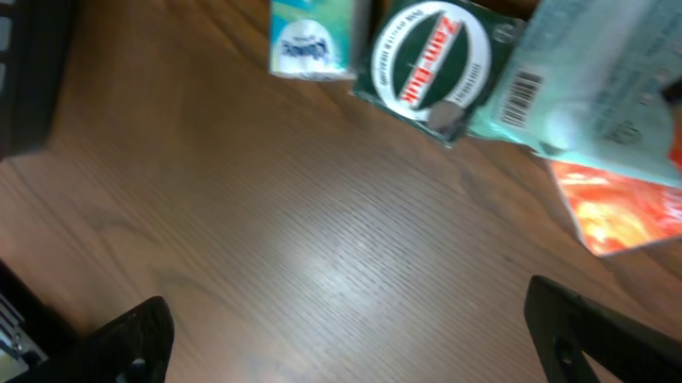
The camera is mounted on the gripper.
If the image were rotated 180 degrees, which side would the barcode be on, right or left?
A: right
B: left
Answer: B
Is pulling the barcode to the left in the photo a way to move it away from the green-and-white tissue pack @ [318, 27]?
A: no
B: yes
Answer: A
